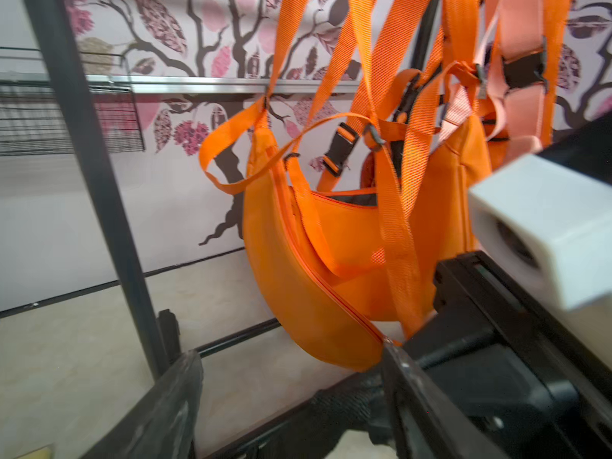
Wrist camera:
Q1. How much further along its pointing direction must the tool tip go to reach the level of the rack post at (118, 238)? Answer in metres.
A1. 0.134m

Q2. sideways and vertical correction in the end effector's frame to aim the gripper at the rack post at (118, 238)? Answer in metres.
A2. Left 0.150m and down 0.028m

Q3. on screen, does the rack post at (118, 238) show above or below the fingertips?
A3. Above

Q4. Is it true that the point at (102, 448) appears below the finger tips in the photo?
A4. Yes

